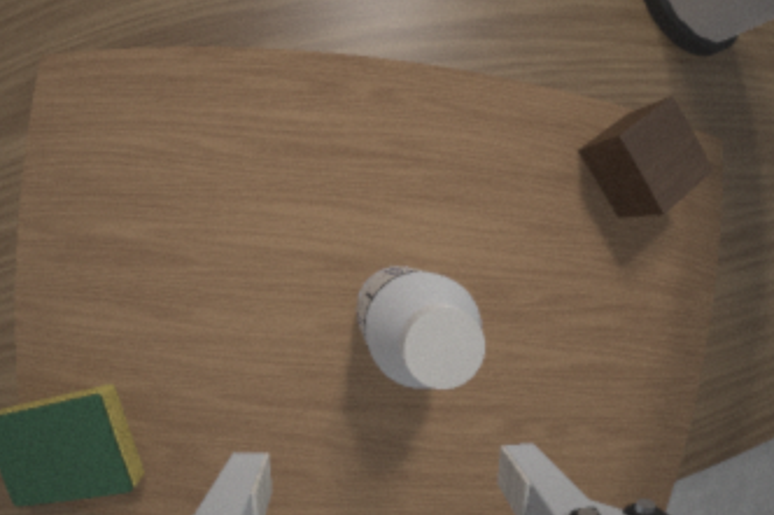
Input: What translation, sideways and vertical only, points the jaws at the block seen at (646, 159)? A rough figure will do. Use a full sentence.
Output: The lateral and vertical move bringing the gripper in line with the block seen at (646, 159) is 16 centimetres right and 11 centimetres up.
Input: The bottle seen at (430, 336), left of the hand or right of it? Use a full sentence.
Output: Compared with the jaws, the bottle seen at (430, 336) is off to the right.
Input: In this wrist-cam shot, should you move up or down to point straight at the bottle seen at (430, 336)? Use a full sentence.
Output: Aiming the end effector at the bottle seen at (430, 336) requires, in the camera image, a move up.
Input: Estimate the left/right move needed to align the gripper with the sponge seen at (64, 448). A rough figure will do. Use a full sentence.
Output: The arm's lateral step to align the jaws with the sponge seen at (64, 448) is 19 centimetres left.
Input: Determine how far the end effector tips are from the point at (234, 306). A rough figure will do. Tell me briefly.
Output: The point at (234, 306) lies roughly 18 centimetres from the fingertips.
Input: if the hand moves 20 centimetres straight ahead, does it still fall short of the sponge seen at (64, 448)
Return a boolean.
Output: False
